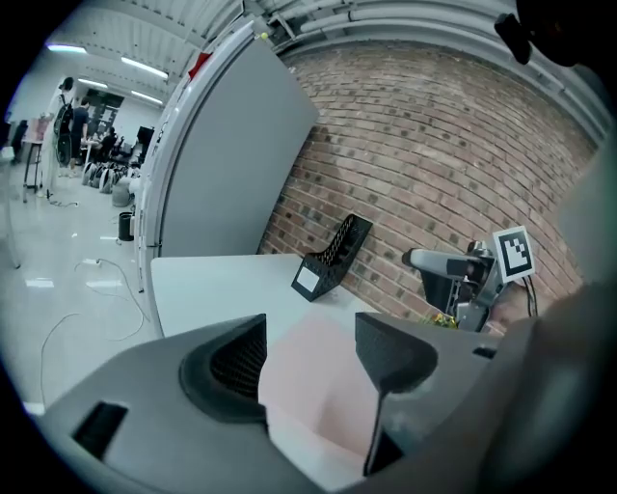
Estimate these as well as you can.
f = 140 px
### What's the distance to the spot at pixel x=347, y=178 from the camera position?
624 mm

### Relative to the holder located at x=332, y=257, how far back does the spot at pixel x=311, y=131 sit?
107 mm

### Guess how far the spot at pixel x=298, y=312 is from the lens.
360 mm

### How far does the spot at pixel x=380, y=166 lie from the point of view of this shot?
552 mm

